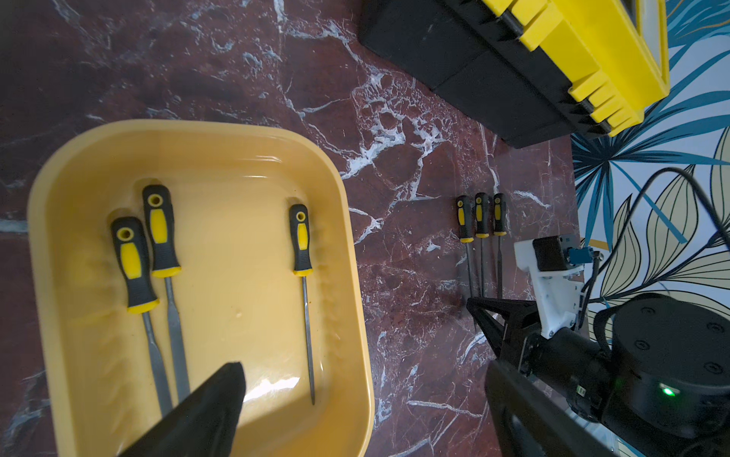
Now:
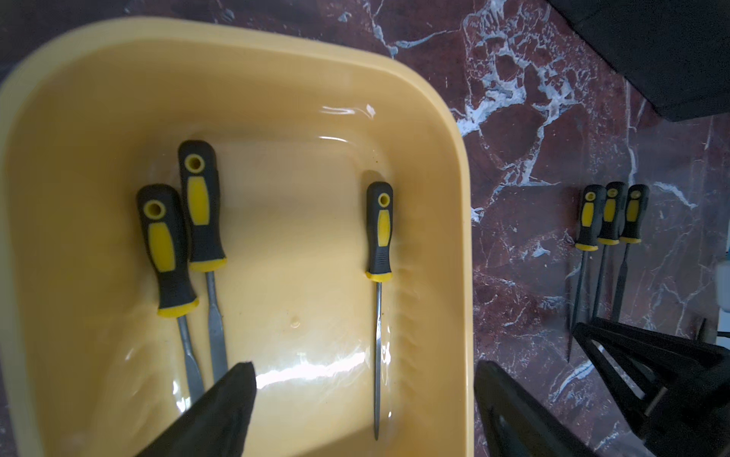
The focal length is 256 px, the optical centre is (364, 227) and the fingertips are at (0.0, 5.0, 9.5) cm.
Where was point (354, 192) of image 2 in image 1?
[280, 212]
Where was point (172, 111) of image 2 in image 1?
[139, 165]
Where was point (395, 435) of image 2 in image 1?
[328, 399]
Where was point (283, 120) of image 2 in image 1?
[220, 165]
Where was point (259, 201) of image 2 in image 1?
[205, 223]
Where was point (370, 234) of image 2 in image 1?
[293, 241]
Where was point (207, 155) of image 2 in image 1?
[164, 194]
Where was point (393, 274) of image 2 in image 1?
[314, 270]
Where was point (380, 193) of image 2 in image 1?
[297, 212]
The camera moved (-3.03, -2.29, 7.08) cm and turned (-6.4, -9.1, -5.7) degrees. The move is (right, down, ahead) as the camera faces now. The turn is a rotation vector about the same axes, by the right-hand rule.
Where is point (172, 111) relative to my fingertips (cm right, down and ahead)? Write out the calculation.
Match in image 1: (139, 165)
Lens distortion: small
Without the rotation = (139, 165) rotated by (6.4, 9.1, 5.7) degrees = (204, 124)
Disparity in x = 204 - 172 = 32 px
Pixels from centre = 204 - 364 = -160 px
Depth = (focal length × move right - pixels from centre × move ahead) / disparity = (256 × (-3.03) - (-160) × 7.08) / 32 = (-775.68 - (-1132.8)) / 32 = 357.12 / 32 = 11.2 cm
Right of the camera ≈ -8.5 cm
Down from the camera ≈ -4.7 cm
Offset = (right, down, depth) - fingertips = (-8.5, -4.7, 11.2) - (0.0, 5.0, 9.5) = (-8.5, -9.7, 1.7) cm
Between the fingers? no
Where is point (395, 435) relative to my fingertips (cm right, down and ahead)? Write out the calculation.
Match in image 1: (328, 399)
Lens distortion: small
Without the rotation = (328, 399) rotated by (6.4, 9.1, 5.7) degrees = (356, 356)
Disparity in y = 356 - 435 = -79 px
Pixels from centre = 356 - 227 = 129 px
Depth = (focal length × move down - pixels from centre × move ahead) / disparity = (256 × (-2.29) - 129 × 7.08) / (-79) = (-586.24 - 913.32) / (-79) = -1499.56 / (-79) = 19.0 cm
Right of the camera ≈ 2.3 cm
Down from the camera ≈ 14.5 cm
Offset = (right, down, depth) - fingertips = (2.3, 14.5, 19.0) - (0.0, 5.0, 9.5) = (2.3, 9.5, 9.5) cm
Between the fingers? no
